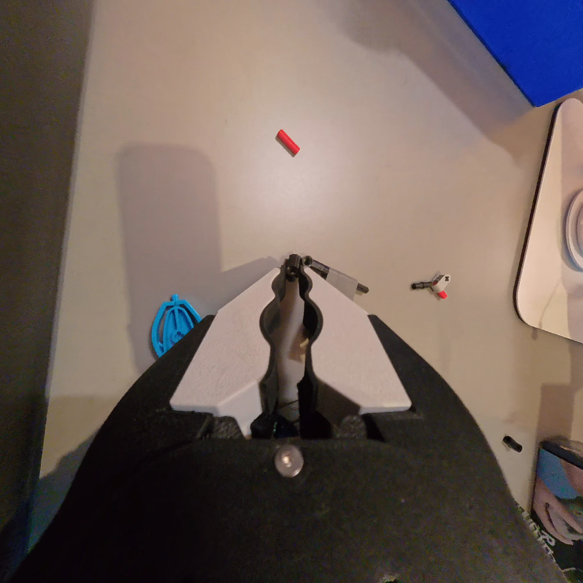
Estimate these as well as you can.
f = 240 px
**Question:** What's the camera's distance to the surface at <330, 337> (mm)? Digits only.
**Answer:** 84

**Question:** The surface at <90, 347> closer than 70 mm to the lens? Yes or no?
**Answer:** No.

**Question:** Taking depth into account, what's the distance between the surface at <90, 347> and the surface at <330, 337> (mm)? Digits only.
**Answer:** 123

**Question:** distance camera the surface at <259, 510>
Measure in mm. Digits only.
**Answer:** 43

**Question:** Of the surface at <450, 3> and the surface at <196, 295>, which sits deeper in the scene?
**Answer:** surface at <450, 3>

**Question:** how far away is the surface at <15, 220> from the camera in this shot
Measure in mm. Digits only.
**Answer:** 100

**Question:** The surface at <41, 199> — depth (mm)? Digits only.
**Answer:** 105

